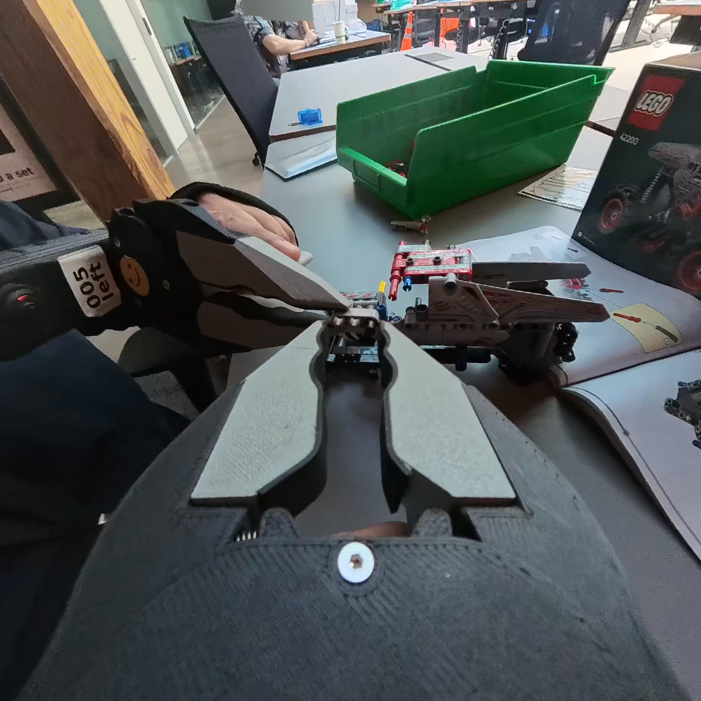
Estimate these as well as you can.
What is the distance between the camera and the point at (684, 400)?
(A) 2.2 cm
(B) 8.9 cm
(C) 18.1 cm
(D) 4.4 cm
C

What distance is the point at (670, 417) from the camera at?
(A) 8.8 cm
(B) 12.5 cm
(C) 25.1 cm
(D) 17.7 cm
D

what is distance of the point at (407, 124) to the camera
(A) 23.7 cm
(B) 217.6 cm
(C) 103.9 cm
(D) 49.6 cm
D

Guess how far the point at (498, 84) is from the lens.
(A) 107.1 cm
(B) 231.3 cm
(C) 49.6 cm
(D) 23.0 cm
C

Which is closer to where the photo was taken from, the point at (363, 187) or the point at (569, 399)?
(A) the point at (569, 399)
(B) the point at (363, 187)
A

The point at (618, 6) — depth?
(A) 351.8 cm
(B) 100.9 cm
(C) 54.0 cm
(D) 188.4 cm
B

In the actual world, the point at (363, 187) is how far from the point at (498, 84)?
(A) 51.2 cm
(B) 94.7 cm
(C) 27.7 cm
C

